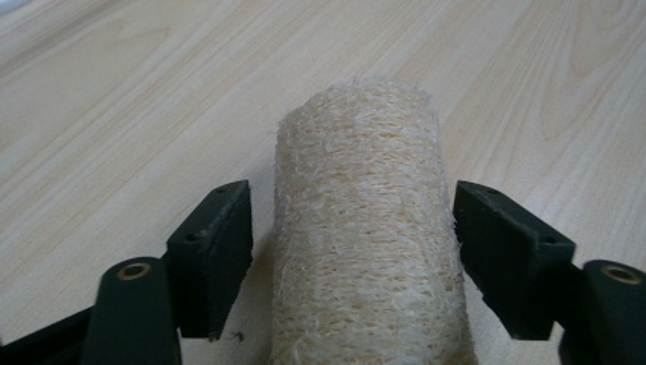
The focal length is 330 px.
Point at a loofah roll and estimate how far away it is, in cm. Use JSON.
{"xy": [369, 294], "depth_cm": 6.5}
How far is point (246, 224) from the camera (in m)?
0.088
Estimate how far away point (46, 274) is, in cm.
10.9
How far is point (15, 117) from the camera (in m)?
0.133
